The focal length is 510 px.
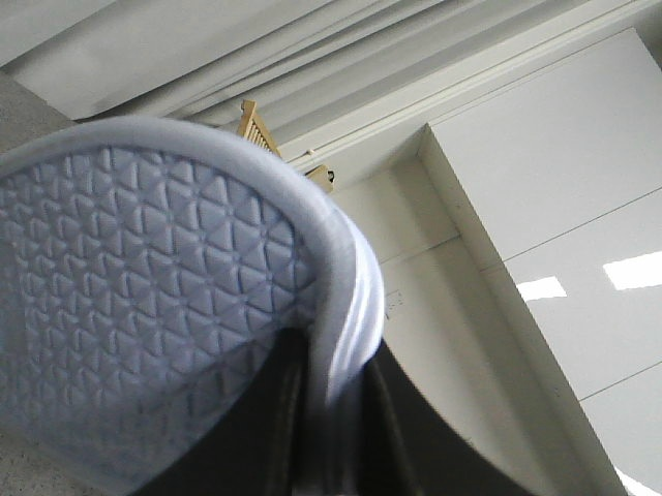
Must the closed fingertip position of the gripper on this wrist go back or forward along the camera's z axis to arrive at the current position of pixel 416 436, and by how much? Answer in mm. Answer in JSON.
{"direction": "back", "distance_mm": 41}

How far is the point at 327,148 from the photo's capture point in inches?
55.34

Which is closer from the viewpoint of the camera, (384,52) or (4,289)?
(4,289)

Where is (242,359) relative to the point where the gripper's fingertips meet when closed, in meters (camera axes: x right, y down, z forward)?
(-0.020, -0.002, 0.003)

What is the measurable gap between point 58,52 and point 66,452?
712 mm

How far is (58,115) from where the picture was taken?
29.04 inches

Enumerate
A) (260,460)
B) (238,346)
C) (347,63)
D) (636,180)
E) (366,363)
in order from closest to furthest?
(260,460)
(366,363)
(238,346)
(347,63)
(636,180)

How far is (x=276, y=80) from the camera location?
3.340ft

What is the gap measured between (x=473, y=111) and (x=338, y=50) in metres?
0.615

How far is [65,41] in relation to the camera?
69.6 cm

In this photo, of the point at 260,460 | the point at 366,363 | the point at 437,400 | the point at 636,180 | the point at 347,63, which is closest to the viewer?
the point at 260,460

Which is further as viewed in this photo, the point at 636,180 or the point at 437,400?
the point at 437,400

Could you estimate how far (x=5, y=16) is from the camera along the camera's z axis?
601 mm

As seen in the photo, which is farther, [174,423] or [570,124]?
[570,124]

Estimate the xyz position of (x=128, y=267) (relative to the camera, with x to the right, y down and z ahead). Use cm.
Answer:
(-5.0, 1.0, 12.7)

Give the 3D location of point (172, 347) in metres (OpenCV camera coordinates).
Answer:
(-0.039, 0.030, 0.126)

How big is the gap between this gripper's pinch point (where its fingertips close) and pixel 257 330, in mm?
19

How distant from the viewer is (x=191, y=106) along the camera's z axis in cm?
98.9

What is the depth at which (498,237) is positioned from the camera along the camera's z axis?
1.398 metres

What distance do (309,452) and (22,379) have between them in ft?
0.304

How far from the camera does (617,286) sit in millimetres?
1313

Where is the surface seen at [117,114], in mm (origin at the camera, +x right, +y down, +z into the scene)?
(-383, -203, 917)

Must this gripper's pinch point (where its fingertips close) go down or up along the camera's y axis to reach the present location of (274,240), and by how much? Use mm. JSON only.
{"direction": "up", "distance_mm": 30}

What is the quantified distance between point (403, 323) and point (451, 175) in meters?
0.524

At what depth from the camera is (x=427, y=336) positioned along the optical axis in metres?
1.671

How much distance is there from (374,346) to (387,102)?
1.269m

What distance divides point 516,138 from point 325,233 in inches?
57.36
